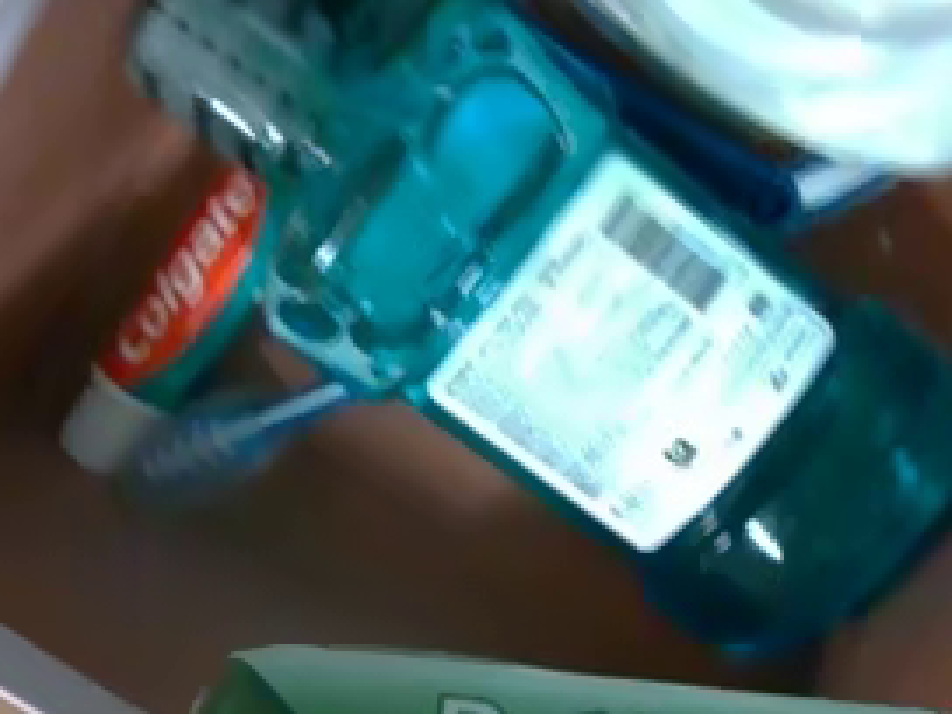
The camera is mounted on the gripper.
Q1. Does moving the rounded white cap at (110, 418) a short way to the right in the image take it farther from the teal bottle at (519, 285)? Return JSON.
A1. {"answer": "no"}

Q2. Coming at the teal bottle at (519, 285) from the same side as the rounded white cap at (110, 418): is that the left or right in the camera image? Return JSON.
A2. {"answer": "left"}

